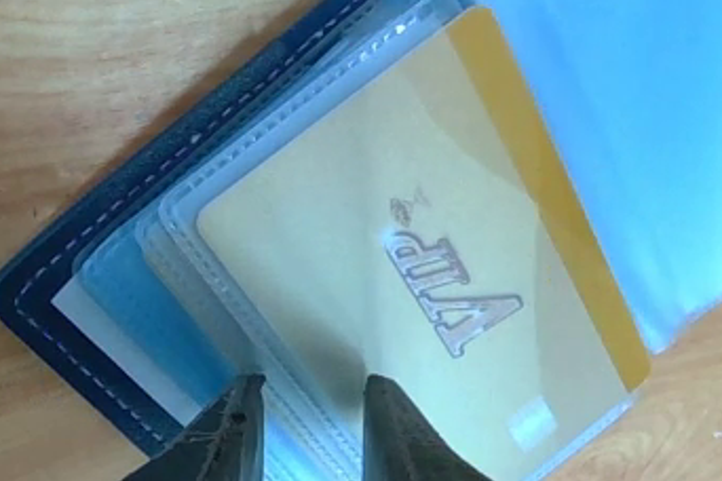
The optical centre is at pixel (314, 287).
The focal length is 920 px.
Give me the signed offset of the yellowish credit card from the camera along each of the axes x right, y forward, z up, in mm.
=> (13, 141, 8)
